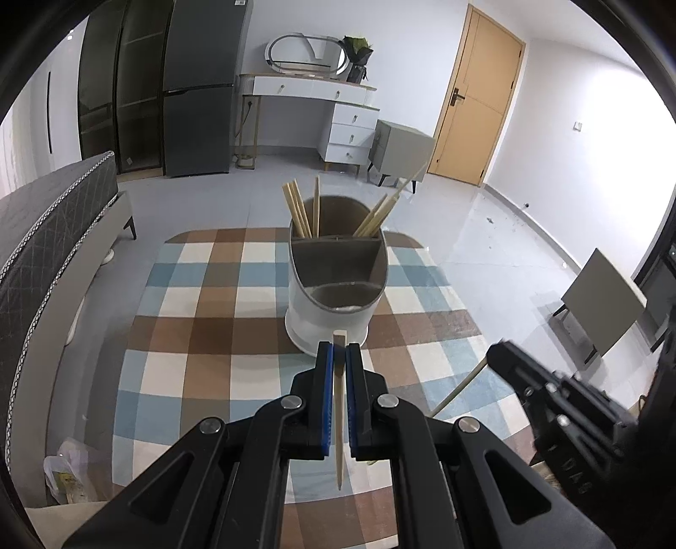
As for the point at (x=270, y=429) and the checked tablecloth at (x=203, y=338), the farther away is the checked tablecloth at (x=203, y=338).
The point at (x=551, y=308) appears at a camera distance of 46 inches.
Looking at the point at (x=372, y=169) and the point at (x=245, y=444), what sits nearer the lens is the point at (x=245, y=444).
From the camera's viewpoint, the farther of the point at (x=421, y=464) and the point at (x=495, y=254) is the point at (x=495, y=254).
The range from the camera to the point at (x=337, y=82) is 54 inches.
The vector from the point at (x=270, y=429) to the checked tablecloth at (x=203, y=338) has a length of 12 inches.
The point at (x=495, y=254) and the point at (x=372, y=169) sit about 49 inches from each other.
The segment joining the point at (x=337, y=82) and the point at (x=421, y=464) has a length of 77 inches.
